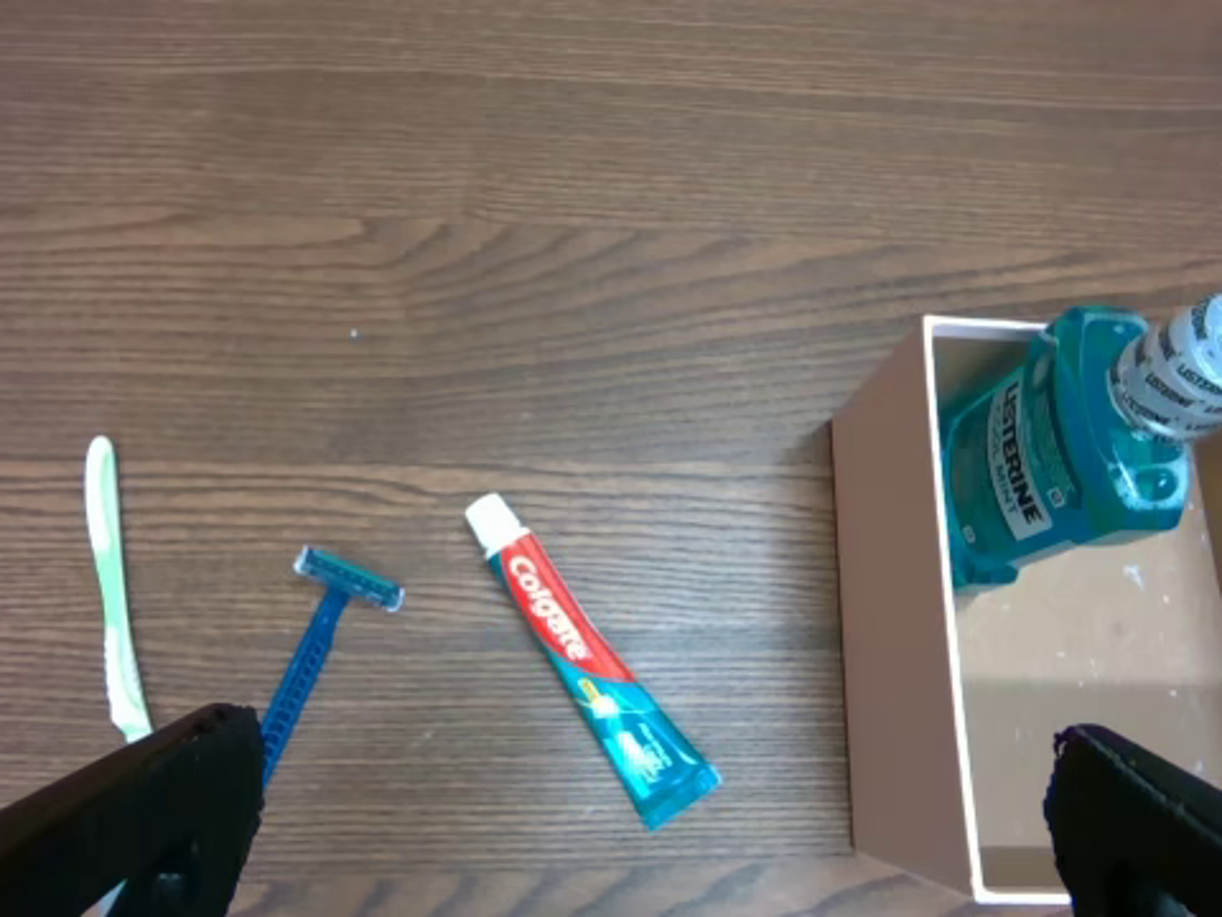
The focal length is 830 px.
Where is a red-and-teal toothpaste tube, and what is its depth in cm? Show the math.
Location: (668, 775)
Edges: (503, 499), (686, 806)
Size in pixels = √((686 - 503)² + (806 - 499)²) = 357 px
True size ≈ 13.9 cm
Distance from the camera = focal length · true size / size in pixels = 830 · 13.9 / 357 = 32.3 cm
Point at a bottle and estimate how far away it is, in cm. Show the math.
Location: (1065, 444)
Edges: (1073, 309), (1147, 534)
Size in pixels = √((1147 - 1073)² + (534 - 309)²) = 237 px
True size ≈ 7.3 cm
Distance from the camera = focal length · true size / size in pixels = 830 · 7.3 / 237 = 25.6 cm
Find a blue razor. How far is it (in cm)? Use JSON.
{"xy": [352, 584], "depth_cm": 31.9}
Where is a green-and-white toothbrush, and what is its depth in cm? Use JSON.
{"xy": [126, 699], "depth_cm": 30.6}
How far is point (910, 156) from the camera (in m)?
0.435
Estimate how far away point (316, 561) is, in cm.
31.6
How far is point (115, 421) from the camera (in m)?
0.344
